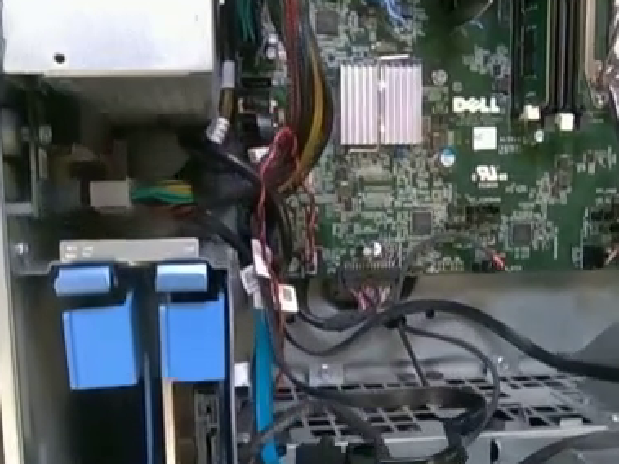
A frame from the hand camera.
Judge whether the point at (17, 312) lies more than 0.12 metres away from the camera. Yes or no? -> Yes.
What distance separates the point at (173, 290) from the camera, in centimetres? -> The depth is 20.6 centimetres.
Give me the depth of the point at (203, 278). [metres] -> Looks like 0.206 metres.
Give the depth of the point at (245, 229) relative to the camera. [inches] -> Depth: 11.9 inches.
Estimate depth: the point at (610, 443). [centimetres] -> It's about 26.2 centimetres away.
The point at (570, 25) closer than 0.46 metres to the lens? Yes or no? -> Yes.
